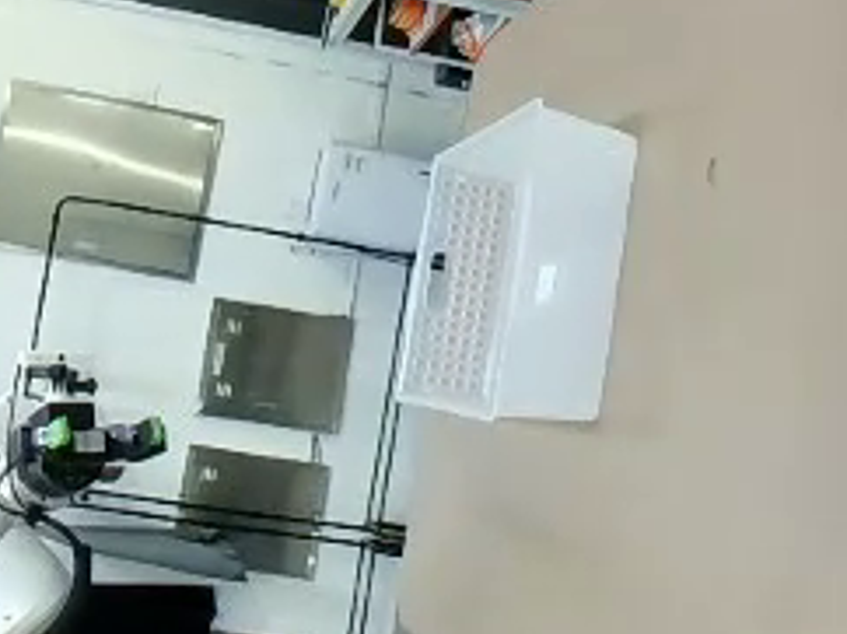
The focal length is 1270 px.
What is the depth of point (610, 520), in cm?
77.5
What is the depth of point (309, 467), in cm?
443.0
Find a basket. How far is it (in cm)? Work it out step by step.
Pixel: (526, 271)
Endpoints: (496, 419), (542, 107)
Size in pixels = sqrt((542 - 496)^2 + (419 - 107)^2) = 315 px
Physical size: about 19.8 cm
Depth = focal length * physical size / size in pixels = 1270 * 19.8 / 315 = 79.8 cm
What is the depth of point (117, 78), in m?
4.315
